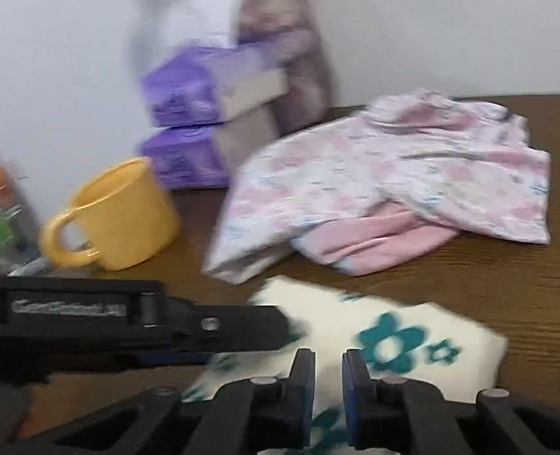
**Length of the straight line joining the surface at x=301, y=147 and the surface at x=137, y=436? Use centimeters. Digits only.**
39.0

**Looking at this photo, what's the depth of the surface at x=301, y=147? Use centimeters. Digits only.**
44.1

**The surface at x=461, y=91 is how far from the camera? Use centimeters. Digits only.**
54.5

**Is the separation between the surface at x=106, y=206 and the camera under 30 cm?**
nope

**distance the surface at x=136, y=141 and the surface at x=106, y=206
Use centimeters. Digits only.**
62.6

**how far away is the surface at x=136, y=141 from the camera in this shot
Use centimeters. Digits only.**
99.5

